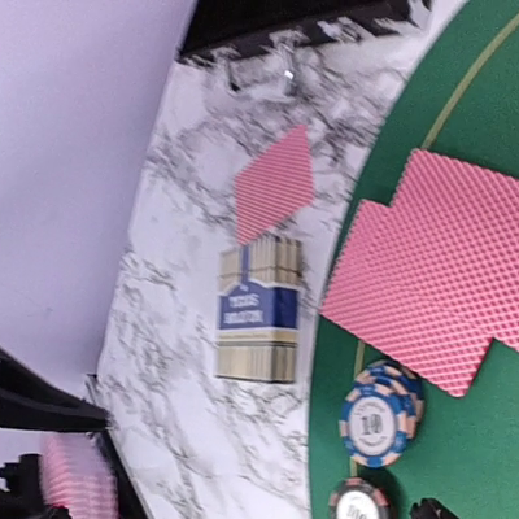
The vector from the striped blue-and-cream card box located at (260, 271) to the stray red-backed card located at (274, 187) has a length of 70 millimeters.
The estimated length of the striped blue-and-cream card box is 89 millimeters.
